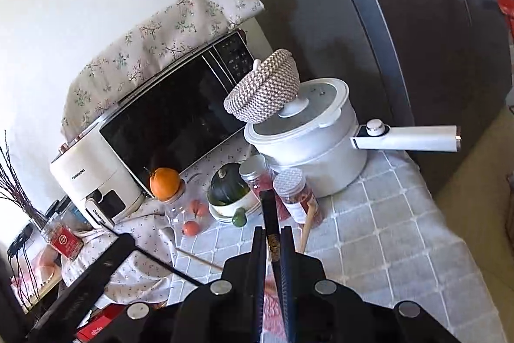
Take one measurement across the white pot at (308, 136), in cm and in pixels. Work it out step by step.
Actual size ≈ 19.0 cm
Edges: (277, 169), (354, 112)
Apparent size = sqrt((354 - 277)^2 + (169 - 112)^2) = 96 px
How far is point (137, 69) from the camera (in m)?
0.552
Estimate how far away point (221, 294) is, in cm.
8.0
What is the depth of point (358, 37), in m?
0.539
